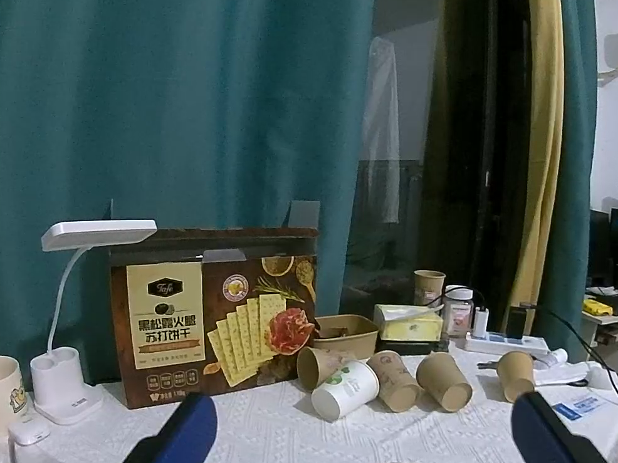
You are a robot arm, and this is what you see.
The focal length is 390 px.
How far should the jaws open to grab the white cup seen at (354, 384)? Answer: 59 mm.
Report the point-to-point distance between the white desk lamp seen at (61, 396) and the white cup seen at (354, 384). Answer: 444 mm.
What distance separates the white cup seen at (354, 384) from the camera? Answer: 546 mm.
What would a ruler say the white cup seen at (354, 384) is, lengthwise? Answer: 104 mm.
